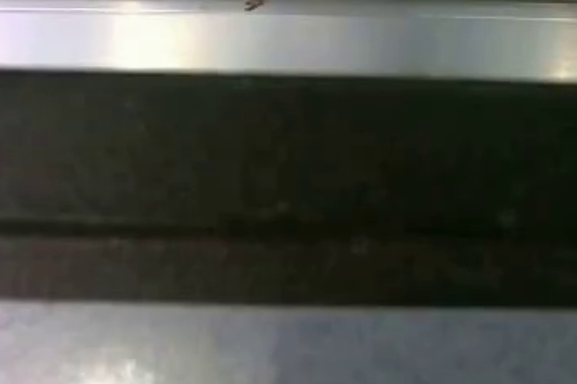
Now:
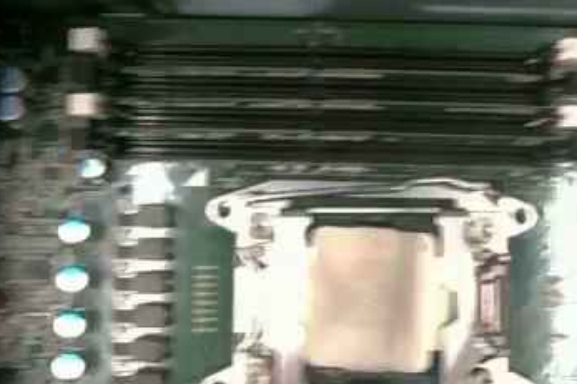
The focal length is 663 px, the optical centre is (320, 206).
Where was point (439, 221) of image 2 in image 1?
out of view
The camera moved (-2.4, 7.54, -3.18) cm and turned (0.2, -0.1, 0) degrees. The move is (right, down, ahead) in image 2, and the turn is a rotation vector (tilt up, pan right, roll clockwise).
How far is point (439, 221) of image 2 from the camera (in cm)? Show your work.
In image 1: out of view, so can't triangulate
Estimated depth: about 20.5 cm
